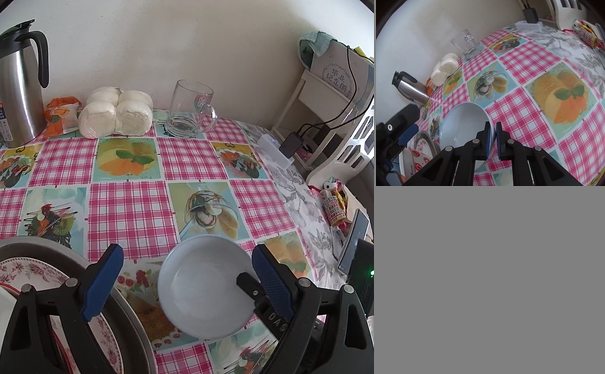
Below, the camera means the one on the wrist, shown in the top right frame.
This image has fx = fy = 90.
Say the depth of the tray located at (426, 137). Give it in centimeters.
17
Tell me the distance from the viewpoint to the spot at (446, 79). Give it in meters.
0.35
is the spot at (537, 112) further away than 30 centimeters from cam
No.
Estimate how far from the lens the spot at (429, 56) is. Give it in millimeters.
363
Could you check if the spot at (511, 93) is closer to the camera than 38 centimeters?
Yes.
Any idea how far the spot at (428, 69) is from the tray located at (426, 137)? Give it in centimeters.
45
